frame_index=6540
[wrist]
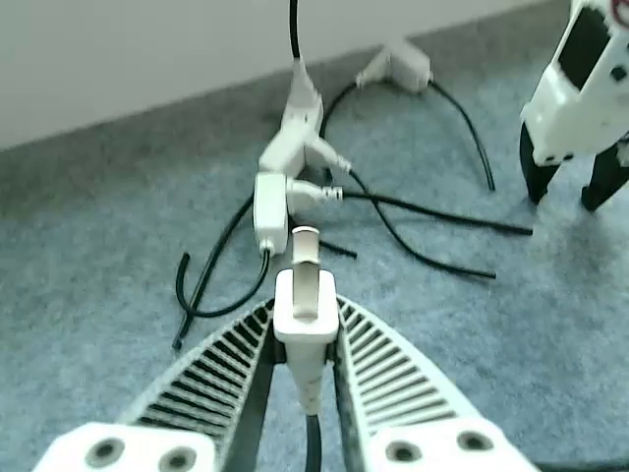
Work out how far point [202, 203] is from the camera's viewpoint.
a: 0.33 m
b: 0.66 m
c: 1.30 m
a: 0.33 m
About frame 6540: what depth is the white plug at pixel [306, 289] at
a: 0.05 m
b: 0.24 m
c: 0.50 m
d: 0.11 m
d: 0.11 m
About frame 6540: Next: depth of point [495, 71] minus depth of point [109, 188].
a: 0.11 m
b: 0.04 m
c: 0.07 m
c: 0.07 m
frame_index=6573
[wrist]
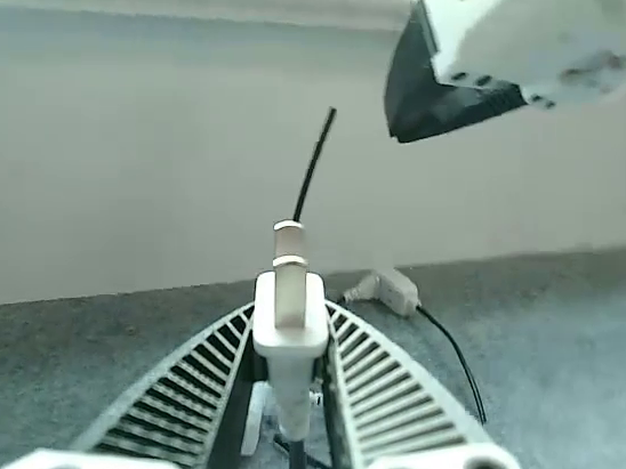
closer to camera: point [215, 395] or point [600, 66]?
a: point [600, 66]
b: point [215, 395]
b: point [215, 395]
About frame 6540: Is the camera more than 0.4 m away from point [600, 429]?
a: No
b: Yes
a: No
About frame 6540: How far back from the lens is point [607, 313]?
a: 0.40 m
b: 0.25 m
b: 0.25 m
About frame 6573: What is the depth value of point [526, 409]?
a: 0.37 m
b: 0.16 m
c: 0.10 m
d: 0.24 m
a: 0.37 m
